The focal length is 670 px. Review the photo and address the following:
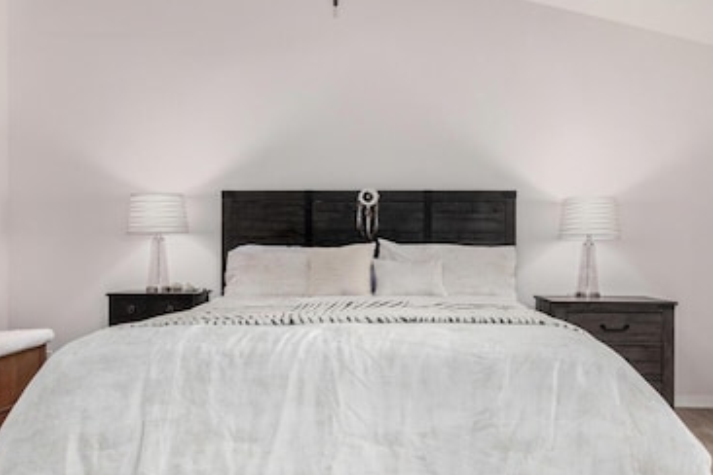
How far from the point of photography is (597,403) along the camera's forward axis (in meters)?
2.01

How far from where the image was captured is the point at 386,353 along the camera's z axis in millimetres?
2142

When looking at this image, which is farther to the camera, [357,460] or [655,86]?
[655,86]

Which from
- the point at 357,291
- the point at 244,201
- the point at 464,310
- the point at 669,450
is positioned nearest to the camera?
the point at 669,450

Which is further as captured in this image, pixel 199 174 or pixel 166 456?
pixel 199 174

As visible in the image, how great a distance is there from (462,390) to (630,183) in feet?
9.62

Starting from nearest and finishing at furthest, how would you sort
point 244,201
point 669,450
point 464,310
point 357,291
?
point 669,450
point 464,310
point 357,291
point 244,201

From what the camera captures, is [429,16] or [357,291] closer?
[357,291]

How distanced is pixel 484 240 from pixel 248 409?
8.50 ft

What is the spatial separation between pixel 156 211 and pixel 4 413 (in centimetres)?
144

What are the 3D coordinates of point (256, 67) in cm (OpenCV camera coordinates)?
(-68, -116, 456)

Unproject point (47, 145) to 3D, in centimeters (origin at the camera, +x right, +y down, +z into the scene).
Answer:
(-212, -64, 470)

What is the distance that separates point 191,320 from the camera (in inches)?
102

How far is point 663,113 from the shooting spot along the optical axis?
14.5ft

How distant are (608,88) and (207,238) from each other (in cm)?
288

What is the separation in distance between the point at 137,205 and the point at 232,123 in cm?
84

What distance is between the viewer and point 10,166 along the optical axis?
4721 millimetres

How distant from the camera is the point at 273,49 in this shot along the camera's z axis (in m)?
4.55

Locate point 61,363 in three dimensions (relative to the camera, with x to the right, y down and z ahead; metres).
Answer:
(-0.94, 0.40, 2.20)

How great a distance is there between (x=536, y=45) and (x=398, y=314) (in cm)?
259

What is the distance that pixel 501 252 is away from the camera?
4.04m

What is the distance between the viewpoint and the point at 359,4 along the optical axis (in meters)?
4.50

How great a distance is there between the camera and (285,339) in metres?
2.23
